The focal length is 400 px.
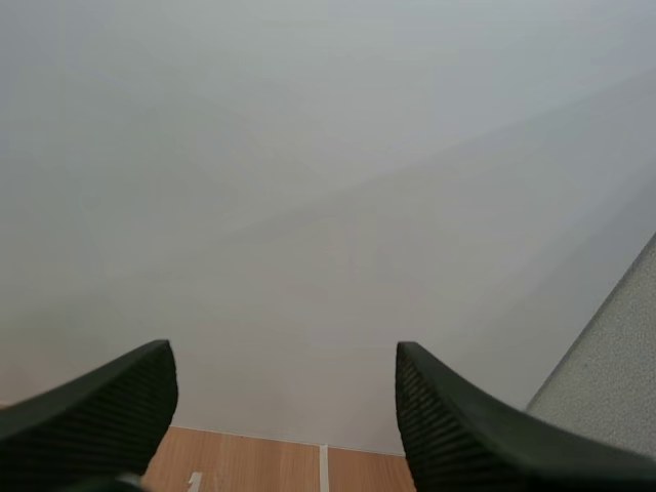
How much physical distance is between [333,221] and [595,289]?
12.33 inches

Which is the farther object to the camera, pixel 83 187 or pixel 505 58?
pixel 83 187

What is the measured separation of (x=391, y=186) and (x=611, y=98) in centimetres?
20.1

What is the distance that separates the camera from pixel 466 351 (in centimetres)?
49.0

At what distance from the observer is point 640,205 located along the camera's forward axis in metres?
0.395

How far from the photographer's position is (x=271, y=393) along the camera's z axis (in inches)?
20.07

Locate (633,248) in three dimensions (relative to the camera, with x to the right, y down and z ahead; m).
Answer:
(0.325, -0.002, 0.422)

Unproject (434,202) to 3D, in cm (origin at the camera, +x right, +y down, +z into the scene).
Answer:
(9.9, -4.6, 38.1)

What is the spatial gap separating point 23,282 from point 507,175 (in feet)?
1.629

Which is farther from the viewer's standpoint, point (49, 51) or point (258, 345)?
point (258, 345)

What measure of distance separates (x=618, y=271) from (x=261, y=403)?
454mm

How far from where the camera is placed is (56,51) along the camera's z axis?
30.0 cm

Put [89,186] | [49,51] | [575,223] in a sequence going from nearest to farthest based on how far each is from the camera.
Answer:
[49,51] → [89,186] → [575,223]

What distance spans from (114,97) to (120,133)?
2.9 centimetres

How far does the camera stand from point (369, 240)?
1.309 feet

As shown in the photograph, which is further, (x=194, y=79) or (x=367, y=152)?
(x=367, y=152)

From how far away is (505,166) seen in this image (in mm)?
366

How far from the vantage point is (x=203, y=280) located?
416 mm

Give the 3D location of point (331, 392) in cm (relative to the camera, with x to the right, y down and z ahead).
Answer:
(0.1, 18.5, 51.5)

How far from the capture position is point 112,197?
0.363 metres

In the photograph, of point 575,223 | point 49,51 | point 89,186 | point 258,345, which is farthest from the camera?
point 258,345

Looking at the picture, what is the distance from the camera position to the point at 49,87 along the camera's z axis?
31.2 centimetres

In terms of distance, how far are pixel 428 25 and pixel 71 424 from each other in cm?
33.3
